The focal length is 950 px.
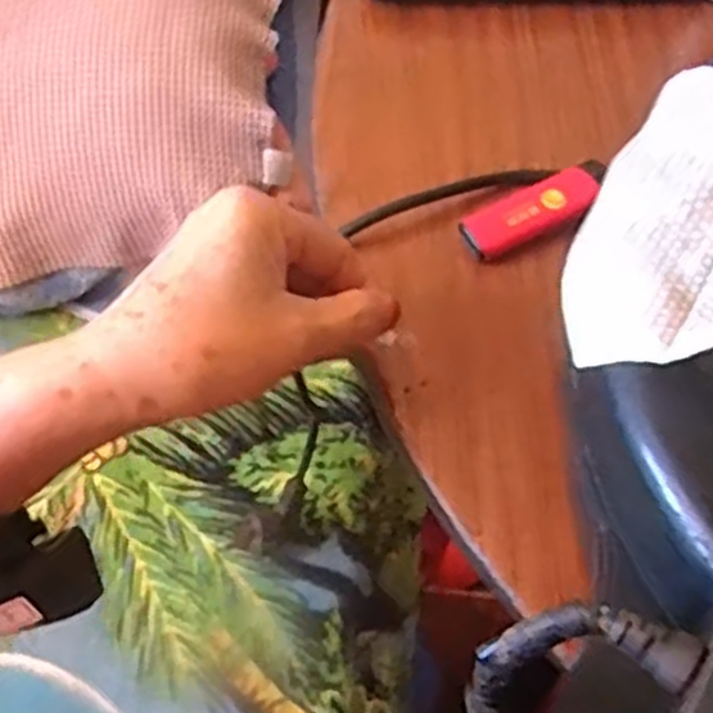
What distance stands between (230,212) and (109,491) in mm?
388

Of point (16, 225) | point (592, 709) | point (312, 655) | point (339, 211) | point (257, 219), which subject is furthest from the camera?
point (16, 225)

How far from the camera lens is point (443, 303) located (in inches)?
17.40

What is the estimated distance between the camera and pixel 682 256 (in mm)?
315

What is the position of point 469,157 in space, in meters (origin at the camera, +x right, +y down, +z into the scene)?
(0.058, -0.102, 0.493)

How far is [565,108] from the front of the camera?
1.686 feet

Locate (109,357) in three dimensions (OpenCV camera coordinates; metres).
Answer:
(-0.085, 0.001, 0.330)

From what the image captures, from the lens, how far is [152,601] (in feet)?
2.136

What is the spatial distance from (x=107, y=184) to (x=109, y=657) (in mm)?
330

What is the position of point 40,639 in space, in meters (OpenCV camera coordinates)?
(-0.214, 0.192, 0.644)

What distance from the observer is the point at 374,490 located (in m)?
0.706

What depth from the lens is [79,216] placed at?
2.298ft

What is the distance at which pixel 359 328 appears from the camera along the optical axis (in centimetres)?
37.9

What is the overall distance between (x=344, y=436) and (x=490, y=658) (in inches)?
17.72

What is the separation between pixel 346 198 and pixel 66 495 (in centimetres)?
34.6

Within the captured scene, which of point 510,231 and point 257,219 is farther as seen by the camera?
point 510,231

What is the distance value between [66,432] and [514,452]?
18.3cm

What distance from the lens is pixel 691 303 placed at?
29.9cm

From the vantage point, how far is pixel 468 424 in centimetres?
41.0

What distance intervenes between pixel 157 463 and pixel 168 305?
0.381 meters

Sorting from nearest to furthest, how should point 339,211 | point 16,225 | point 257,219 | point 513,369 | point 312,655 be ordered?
1. point 257,219
2. point 513,369
3. point 339,211
4. point 312,655
5. point 16,225

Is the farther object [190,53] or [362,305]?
[190,53]

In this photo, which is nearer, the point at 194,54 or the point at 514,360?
the point at 514,360
